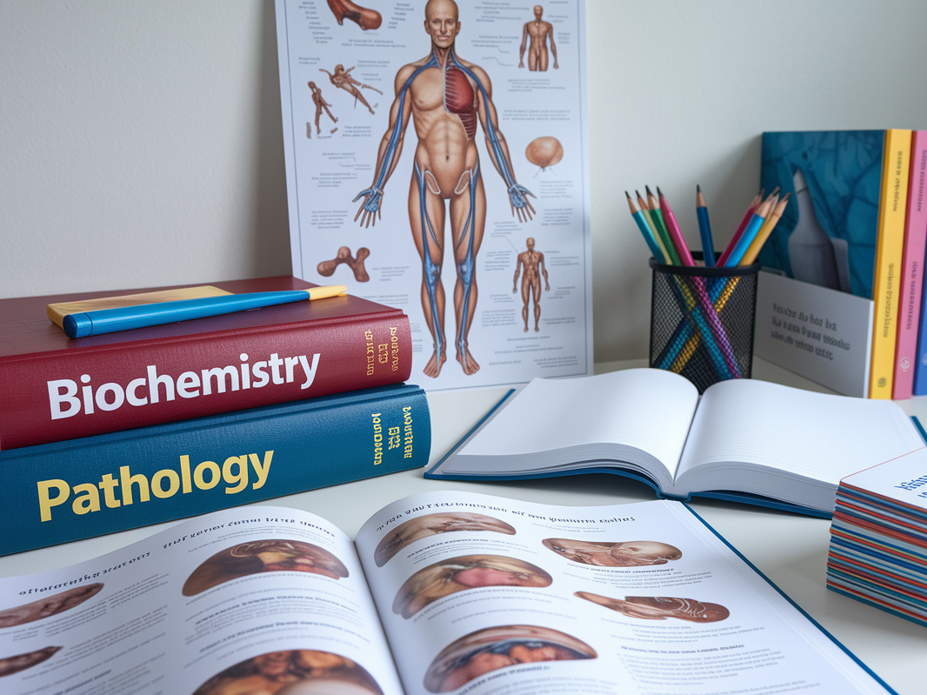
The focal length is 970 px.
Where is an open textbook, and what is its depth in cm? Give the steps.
Pixel: (689, 436)
Opposite edges: (466, 436), (925, 444)
Span in the image = √((925 - 466)² + (444 - 436)²) = 459 px
True span ≈ 33.1 cm
Distance from the camera = focal length · true span / span in the image = 970 · 33.1 / 459 = 69.9 cm
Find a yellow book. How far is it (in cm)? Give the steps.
Pixel: (888, 259)
Opposite edges: (879, 397), (897, 128)
Span in the image = √((897 - 879)² + (397 - 128)²) = 270 px
True span ≈ 24.0 cm
Distance from the camera = focal length · true span / span in the image = 970 · 24.0 / 270 = 86.2 cm
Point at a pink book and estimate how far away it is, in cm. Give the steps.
Pixel: (912, 259)
Opposite edges: (902, 397), (923, 130)
Span in the image = √((923 - 902)² + (397 - 130)²) = 268 px
True span ≈ 24.0 cm
Distance from the camera = focal length · true span / span in the image = 970 · 24.0 / 268 = 86.9 cm
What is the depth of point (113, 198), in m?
0.802
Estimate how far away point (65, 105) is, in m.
0.774
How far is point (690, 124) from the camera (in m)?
0.987
